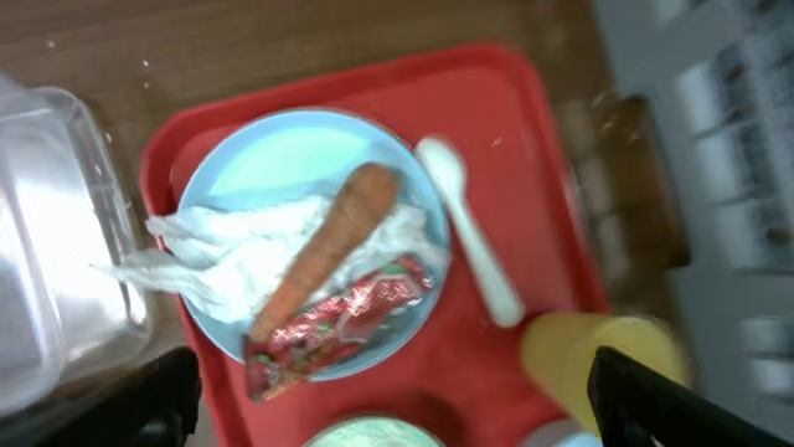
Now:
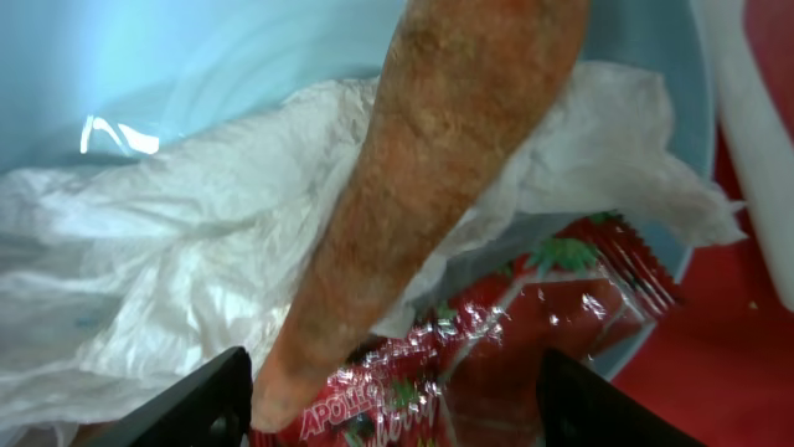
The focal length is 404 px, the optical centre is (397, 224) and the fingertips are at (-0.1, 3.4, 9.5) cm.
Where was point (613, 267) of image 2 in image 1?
[410, 274]
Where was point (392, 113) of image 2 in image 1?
[336, 208]
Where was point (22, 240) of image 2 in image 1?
[189, 231]
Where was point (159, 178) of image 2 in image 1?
[246, 218]
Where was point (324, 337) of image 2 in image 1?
[298, 285]
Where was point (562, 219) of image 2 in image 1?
[392, 254]
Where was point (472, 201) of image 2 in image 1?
[361, 242]
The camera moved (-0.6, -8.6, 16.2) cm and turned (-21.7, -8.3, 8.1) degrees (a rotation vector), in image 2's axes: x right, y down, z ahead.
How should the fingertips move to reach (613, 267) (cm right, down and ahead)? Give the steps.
In image 1: (410, 274)
Lens distortion: small
Corrected for the turn = (410, 274) rotated by (21.7, 8.3, -8.1) degrees = (467, 111)
Shift in y = 111 − 267 = -156 px
Pixels from centre = 111 − 224 = -113 px
Depth = (focal length × move down − pixels from centre × move ahead) ÷ shift = (404 × (-8.6) − (-113) × 16.2) ÷ (-156) = (-3474.4 − (-1830.6)) ÷ (-156) = -1643.8 ÷ (-156) = 10.5 cm
Right of the camera = (x − centre x) × depth ÷ focal length = (613 − 397) × 10.5 ÷ 404 = 5.6 cm
Down from the camera = (y − centre y) × depth ÷ focal length = (267 − 224) × 10.5 ÷ 404 = 1.1 cm
Offset = (right, down, depth) − fingertips = (5.6, 1.1, 10.5) − (-0.1, 3.4, 9.5) = (5.7, -2.3, 1.0) cm
Between the fingers? no
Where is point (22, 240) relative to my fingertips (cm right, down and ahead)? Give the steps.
In image 1: (189, 231)
Lens distortion: small
Corrected for the turn = (189, 231) rotated by (21.7, 8.3, -8.1) degrees = (242, 102)
Shift in x = 242 − 22 = 220 px
Pixels from centre = 242 − 397 = -155 px
Depth = (focal length × move right − pixels from centre × move ahead) ÷ shift = (404 × (-0.6) − (-155) × 16.2) ÷ 220 = (-242.4 − (-2511)) ÷ 220 = 2268.6 ÷ 220 = 10.3 cm
Right of the camera = (x − centre x) × depth ÷ focal length = (22 − 397) × 10.3 ÷ 404 = -9.6 cm
Down from the camera = (y − centre y) × depth ÷ focal length = (240 − 224) × 10.3 ÷ 404 = 0.4 cm
Offset = (right, down, depth) − fingertips = (-9.6, 0.4, 10.3) − (-0.1, 3.4, 9.5) = (-9.5, -3.0, 0.8) cm
Between the fingers? no
